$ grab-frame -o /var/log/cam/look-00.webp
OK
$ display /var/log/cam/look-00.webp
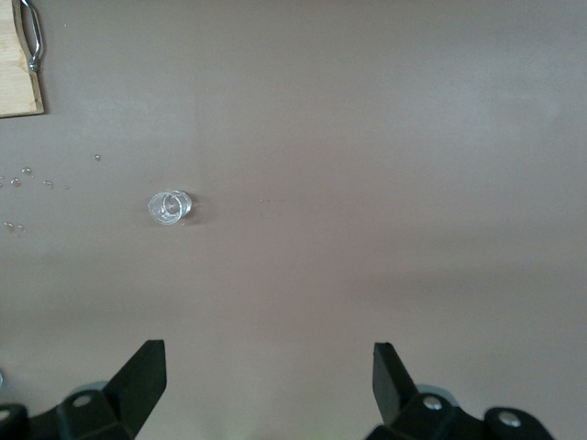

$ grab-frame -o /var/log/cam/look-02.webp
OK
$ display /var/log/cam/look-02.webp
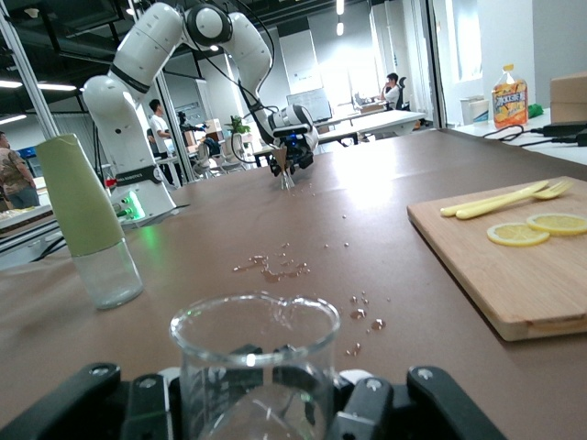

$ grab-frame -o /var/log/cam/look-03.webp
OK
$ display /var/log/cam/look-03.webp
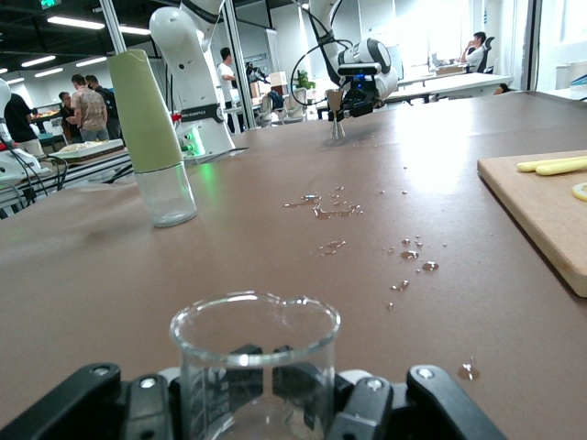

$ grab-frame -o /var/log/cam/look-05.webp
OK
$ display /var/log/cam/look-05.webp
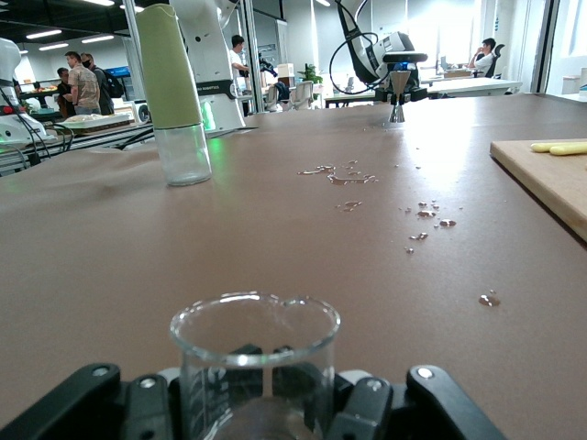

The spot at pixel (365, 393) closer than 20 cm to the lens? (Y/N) Y
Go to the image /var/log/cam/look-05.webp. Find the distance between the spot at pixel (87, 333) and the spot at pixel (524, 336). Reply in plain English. The distance of the spot at pixel (87, 333) from the spot at pixel (524, 336) is about 24.0 cm.
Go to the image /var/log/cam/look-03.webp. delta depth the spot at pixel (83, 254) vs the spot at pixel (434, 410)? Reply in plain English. The depth of the spot at pixel (83, 254) exceeds that of the spot at pixel (434, 410) by 37.3 cm.
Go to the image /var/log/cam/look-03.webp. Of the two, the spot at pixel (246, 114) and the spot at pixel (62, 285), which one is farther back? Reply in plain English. Comparing the spot at pixel (62, 285) and the spot at pixel (246, 114), the more distant object is the spot at pixel (246, 114).
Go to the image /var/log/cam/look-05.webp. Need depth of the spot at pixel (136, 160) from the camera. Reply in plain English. From the lens, the spot at pixel (136, 160) is about 75.3 cm away.
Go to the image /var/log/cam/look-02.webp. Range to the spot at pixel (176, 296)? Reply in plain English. The spot at pixel (176, 296) is at a depth of 47.9 cm.
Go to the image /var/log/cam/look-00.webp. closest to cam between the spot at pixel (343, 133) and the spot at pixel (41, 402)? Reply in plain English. Comparing the spot at pixel (343, 133) and the spot at pixel (41, 402), the smaller distance from the camera belongs to the spot at pixel (343, 133).
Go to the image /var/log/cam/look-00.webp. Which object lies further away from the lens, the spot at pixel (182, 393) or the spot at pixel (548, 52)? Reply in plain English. Measured from the camera, the farther of the spot at pixel (182, 393) and the spot at pixel (548, 52) is the spot at pixel (182, 393).
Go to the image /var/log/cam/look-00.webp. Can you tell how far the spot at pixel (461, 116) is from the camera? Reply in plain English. The distance between the lens and the spot at pixel (461, 116) is 55.9 cm.
